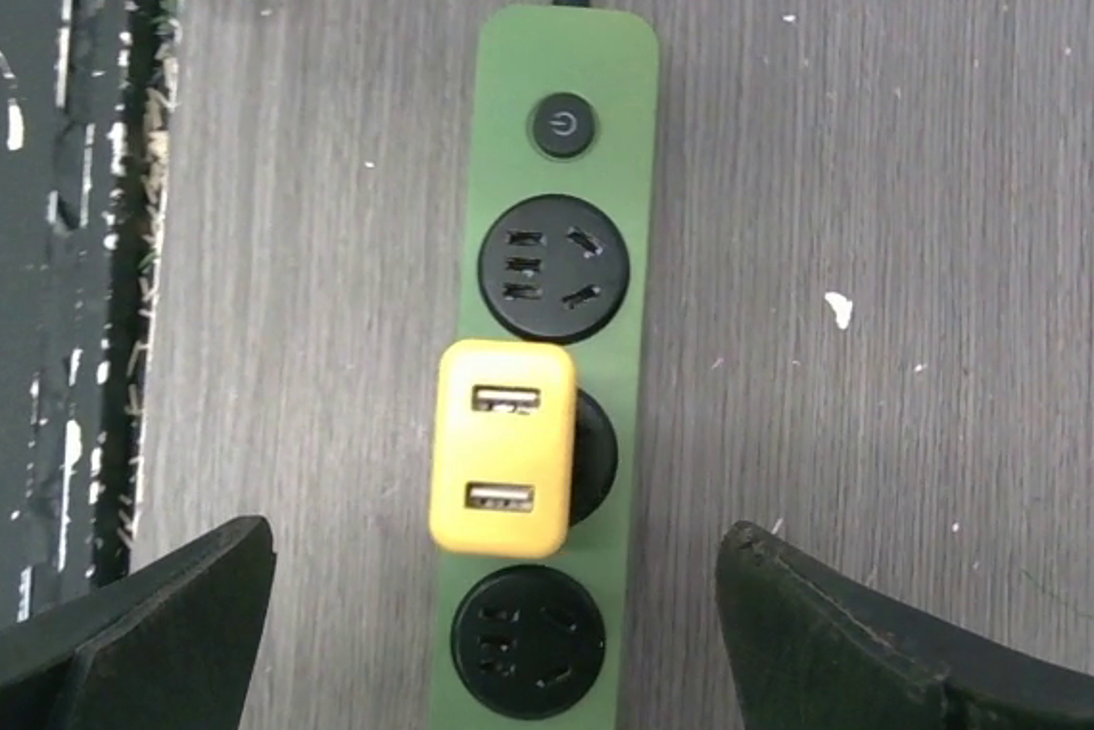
Query: 0.04 meters of clearance, enough for the yellow plug?
a: Yes b: No
Result: a
Query: Please estimate how far the green power strip seen at (x=567, y=145) lies from the yellow plug seen at (x=505, y=398).
a: 0.130 meters b: 0.079 meters
Result: b
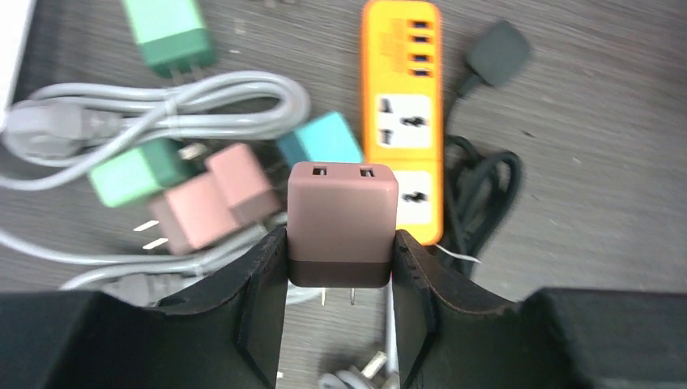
Query: Please estimate how far the brown USB plug seen at (x=342, y=194) lies from the yellow adapter seen at (x=402, y=23).
a: 0.081 meters b: 0.154 meters c: 0.042 meters d: 0.022 meters
Result: b
